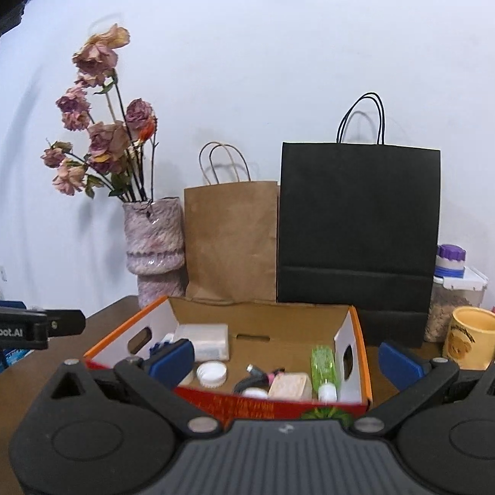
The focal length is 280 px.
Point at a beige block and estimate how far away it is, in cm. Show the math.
Location: (290, 386)
Opposite edges: (270, 386), (312, 386)
Size in the image = 312 - 270 = 42 px
Physical size ≈ 4.6 cm
Distance = focal length × physical size / size in the image = 280 × 4.6 / 42 = 30.7 cm
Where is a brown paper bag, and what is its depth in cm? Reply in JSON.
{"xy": [230, 240], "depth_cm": 51.7}
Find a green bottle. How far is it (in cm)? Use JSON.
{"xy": [322, 363], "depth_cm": 36.0}
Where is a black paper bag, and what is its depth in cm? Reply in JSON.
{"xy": [358, 224], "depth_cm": 41.7}
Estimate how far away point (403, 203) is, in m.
0.391
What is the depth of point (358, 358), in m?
0.313
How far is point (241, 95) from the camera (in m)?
0.494
